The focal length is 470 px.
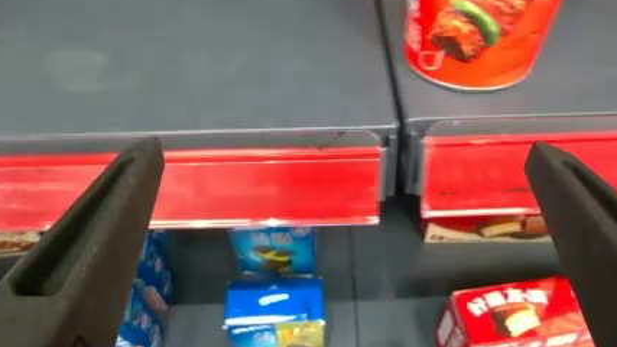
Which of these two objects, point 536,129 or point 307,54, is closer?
point 536,129

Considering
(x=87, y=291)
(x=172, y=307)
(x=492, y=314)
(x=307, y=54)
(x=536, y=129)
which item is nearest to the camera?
(x=87, y=291)

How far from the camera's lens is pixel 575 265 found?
3.92 inches

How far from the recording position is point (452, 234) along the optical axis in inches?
23.35

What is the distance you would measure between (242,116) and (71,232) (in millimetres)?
148

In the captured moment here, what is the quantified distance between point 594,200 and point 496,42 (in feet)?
0.438

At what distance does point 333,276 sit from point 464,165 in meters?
0.388

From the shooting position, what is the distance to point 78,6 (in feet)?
0.980

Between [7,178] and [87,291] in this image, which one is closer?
[87,291]

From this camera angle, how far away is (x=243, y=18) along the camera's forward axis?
28.2 cm

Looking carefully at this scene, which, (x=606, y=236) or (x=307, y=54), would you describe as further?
(x=307, y=54)

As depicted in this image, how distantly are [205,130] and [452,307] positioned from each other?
348mm

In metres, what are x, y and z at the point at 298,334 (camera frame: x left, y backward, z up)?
(0.010, -0.465, -0.158)

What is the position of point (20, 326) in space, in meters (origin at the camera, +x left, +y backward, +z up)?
(0.043, -0.071, -0.023)

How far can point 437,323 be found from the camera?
0.547 meters

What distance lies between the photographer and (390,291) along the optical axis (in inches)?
22.50

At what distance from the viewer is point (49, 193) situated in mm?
234

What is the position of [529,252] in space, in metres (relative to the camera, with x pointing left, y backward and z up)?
(-0.279, -0.591, -0.100)

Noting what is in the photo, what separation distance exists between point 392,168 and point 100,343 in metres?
0.171

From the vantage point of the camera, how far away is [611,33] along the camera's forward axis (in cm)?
25.3

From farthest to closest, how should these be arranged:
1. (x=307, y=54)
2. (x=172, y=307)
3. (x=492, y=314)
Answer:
(x=172, y=307) > (x=492, y=314) > (x=307, y=54)

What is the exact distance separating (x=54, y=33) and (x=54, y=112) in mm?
70

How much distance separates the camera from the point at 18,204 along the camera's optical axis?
0.238 metres
